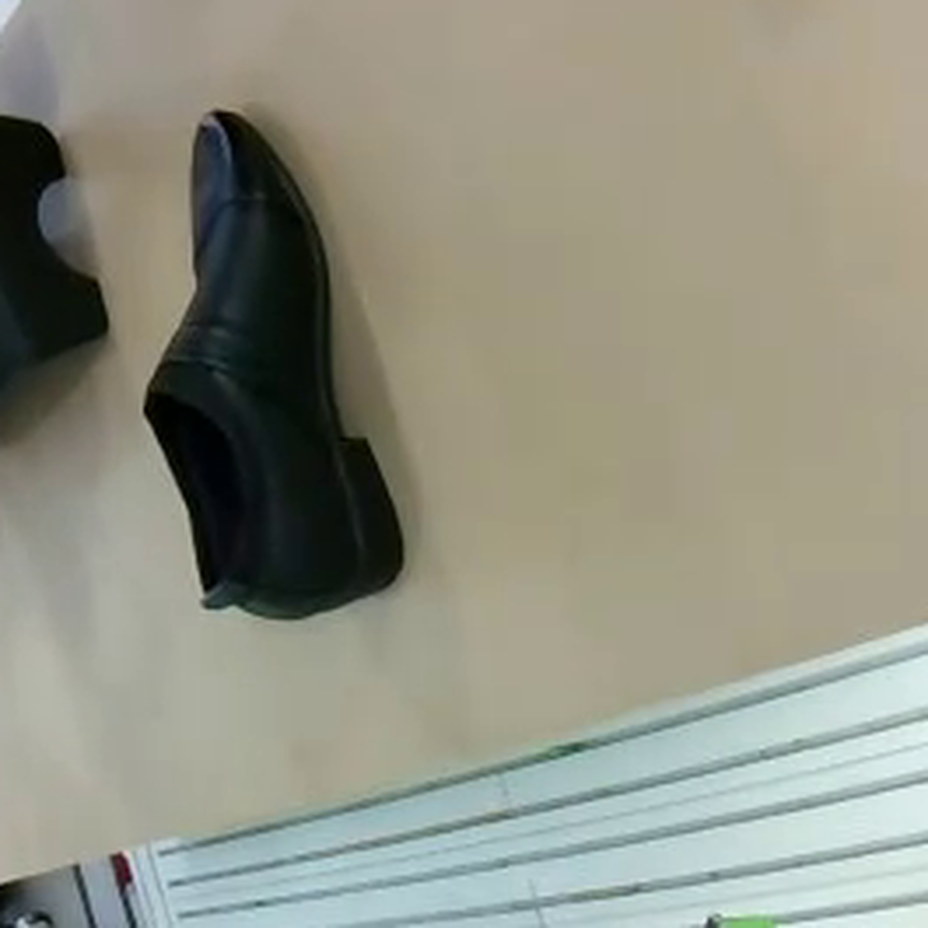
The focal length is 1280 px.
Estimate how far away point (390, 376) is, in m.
0.619
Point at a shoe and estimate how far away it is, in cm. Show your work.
Location: (295, 534)
Endpoints: (148, 396), (327, 347)
Size in the image = √((327 - 148)² + (396 - 347)²) = 186 px
Physical size ≈ 9.2 cm
Distance = focal length · physical size / size in the image = 1280 · 9.2 / 186 = 63.3 cm
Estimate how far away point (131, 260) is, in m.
0.776
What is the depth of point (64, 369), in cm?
86.5
